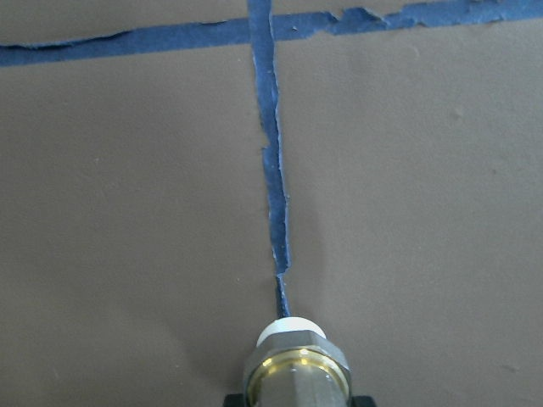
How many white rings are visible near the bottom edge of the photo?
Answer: One.
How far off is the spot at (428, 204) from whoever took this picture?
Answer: 17.6 centimeters.
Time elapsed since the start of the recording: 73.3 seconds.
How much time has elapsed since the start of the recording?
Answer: The time elapsed is 73.3 seconds.
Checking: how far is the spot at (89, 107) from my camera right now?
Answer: 16.4 centimeters.
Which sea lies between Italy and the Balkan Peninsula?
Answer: The Adriatic Sea lies between Italy and the Balkan Peninsula.
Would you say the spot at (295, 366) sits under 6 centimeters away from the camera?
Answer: No.
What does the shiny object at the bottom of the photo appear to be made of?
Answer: It appears to be made mainly of metal.
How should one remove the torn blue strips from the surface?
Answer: Peel them slowly and gently.
